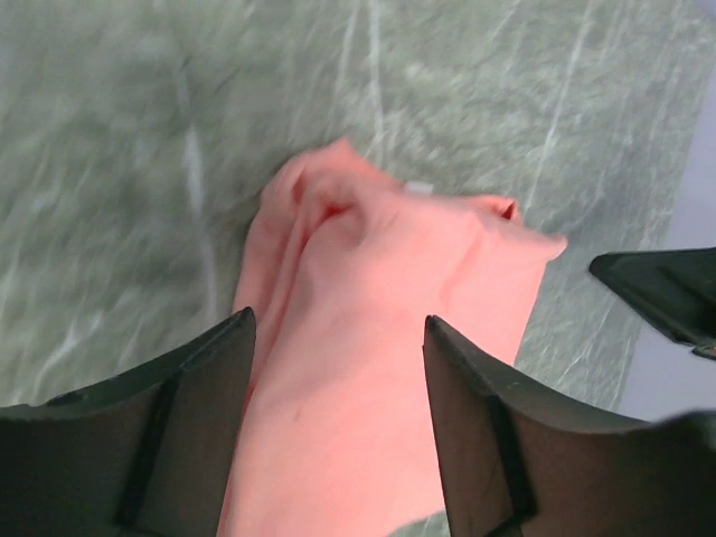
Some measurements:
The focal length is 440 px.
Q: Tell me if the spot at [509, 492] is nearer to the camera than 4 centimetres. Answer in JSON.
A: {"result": false}
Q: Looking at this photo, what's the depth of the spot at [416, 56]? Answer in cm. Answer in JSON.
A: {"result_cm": 23.0}
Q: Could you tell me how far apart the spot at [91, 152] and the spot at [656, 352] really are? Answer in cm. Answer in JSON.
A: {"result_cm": 73.8}
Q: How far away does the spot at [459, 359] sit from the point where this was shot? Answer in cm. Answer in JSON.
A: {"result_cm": 10.1}
